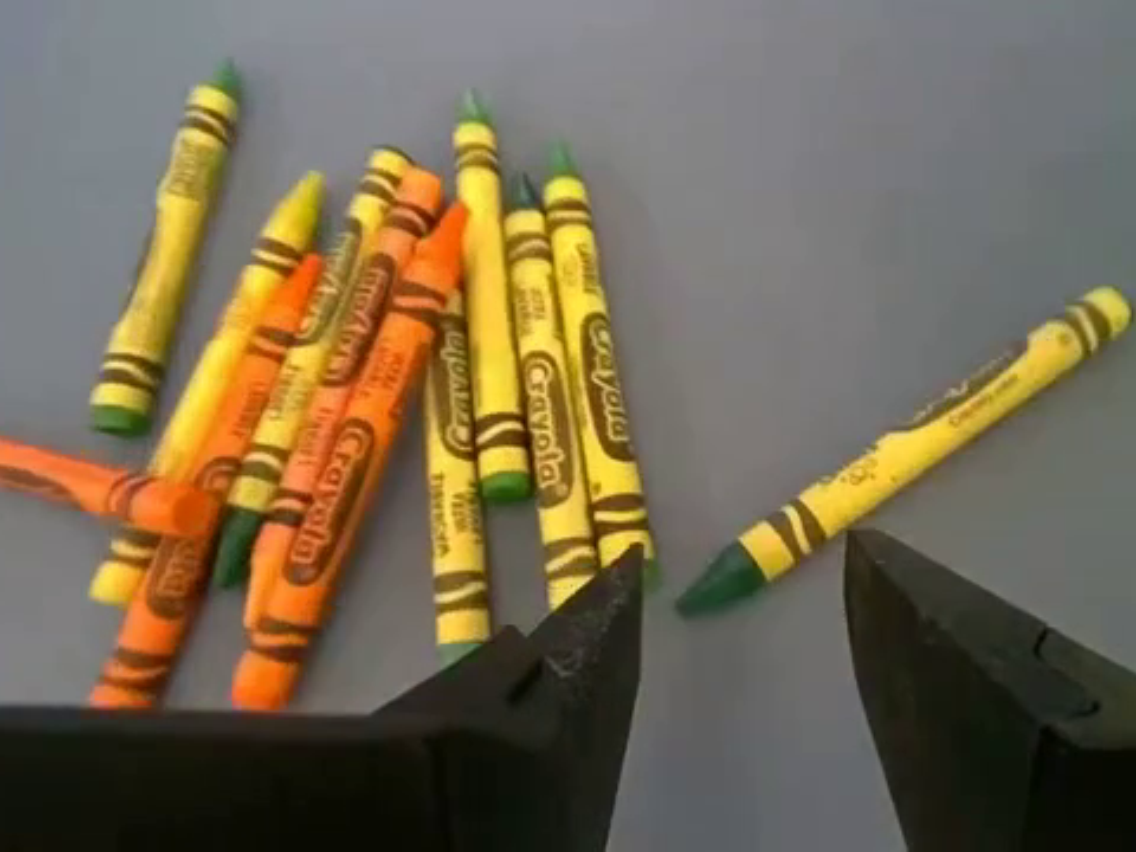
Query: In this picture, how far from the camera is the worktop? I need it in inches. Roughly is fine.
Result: 6 inches
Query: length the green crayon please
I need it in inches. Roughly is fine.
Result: 4 inches
